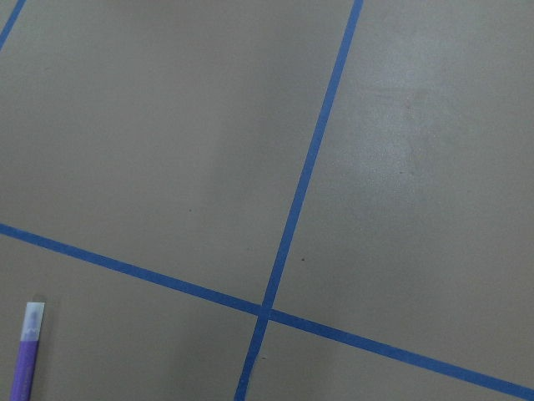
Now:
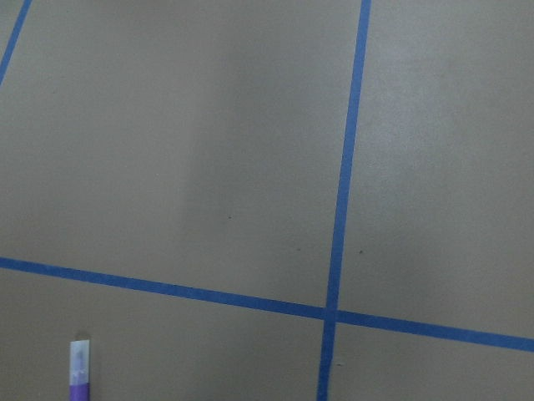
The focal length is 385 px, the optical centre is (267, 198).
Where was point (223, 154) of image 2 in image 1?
[193, 150]
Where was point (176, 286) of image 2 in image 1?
[131, 266]
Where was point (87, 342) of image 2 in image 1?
[42, 304]
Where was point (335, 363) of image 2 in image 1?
[262, 357]
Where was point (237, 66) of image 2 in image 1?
[221, 68]
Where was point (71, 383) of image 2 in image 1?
[22, 338]
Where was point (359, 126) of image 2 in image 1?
[323, 143]
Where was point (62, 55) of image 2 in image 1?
[60, 32]
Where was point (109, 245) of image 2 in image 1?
[76, 218]
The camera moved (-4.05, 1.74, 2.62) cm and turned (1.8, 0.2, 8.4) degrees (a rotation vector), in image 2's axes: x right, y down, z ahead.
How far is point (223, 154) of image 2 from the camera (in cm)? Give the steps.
Match in image 1: (193, 150)
Lens distortion: small
With the camera's turn undone = (193, 150) rotated by (-1.8, -0.2, -8.4) degrees = (187, 174)
Parallax in x = 187 − 223 = -36 px
Pixels from centre = 187 − 267 = -80 px
Depth = (focal length × move right − pixels from centre × move ahead) ÷ parallax = (385 × (-4.05) − (-80) × 2.62) ÷ (-36) = (-1559.25 − (-209.6)) ÷ (-36) = -1349.65 ÷ (-36) = 37.5 cm
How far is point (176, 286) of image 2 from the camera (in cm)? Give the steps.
Match in image 1: (131, 266)
Lens distortion: small
With the camera's turn undone = (131, 266) rotated by (-1.8, -0.2, -8.4) degrees = (141, 298)
Parallax in x = 141 − 176 = -35 px
Pixels from centre = 141 − 267 = -126 px
Depth = (focal length × move right − pixels from centre × move ahead) ÷ parallax = (385 × (-4.05) − (-126) × 2.62) ÷ (-35) = (-1559.25 − (-330.12)) ÷ (-35) = -1229.13 ÷ (-35) = 35.1 cm
